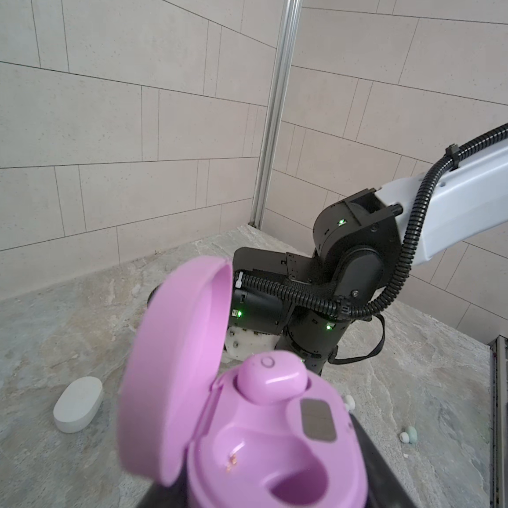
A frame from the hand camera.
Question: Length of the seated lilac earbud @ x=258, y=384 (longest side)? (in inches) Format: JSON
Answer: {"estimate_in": 0.8}

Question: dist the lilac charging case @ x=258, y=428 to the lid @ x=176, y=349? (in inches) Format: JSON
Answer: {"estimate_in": 1.1}

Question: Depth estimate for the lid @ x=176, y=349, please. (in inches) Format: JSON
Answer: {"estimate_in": 2.7}

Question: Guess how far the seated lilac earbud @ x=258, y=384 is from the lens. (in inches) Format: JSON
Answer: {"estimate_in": 3.2}

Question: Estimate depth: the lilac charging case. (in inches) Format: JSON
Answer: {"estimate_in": 2.8}

